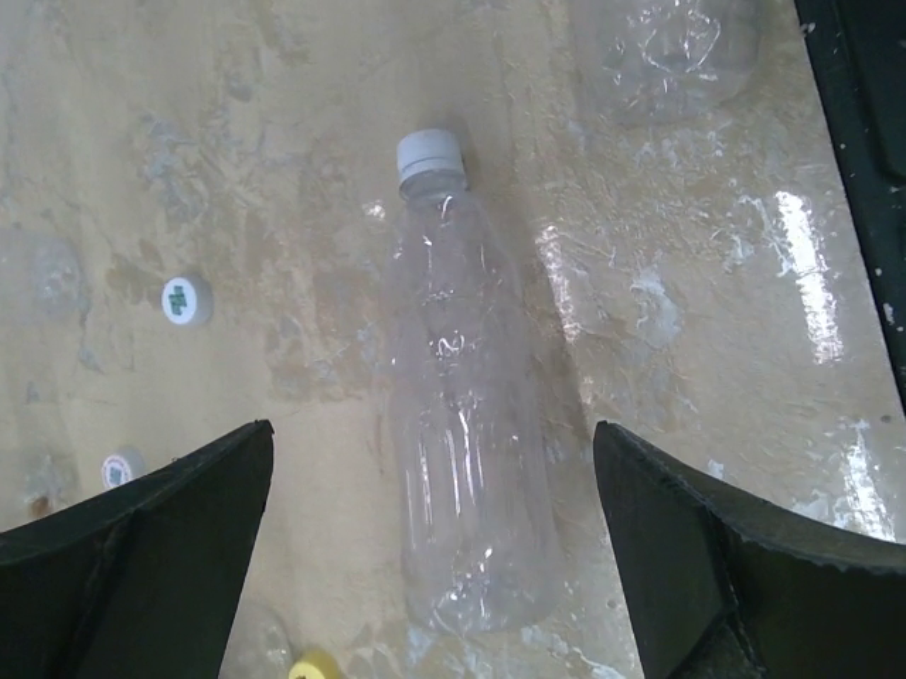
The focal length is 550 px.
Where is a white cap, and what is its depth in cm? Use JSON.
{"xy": [429, 149], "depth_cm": 24.6}
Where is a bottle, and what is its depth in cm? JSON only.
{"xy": [656, 60], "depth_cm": 18.8}
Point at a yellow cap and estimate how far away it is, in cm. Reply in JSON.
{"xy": [313, 658], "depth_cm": 31.8}
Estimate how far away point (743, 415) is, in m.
0.233
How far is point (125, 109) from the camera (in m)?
0.355
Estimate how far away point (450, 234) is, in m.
0.268
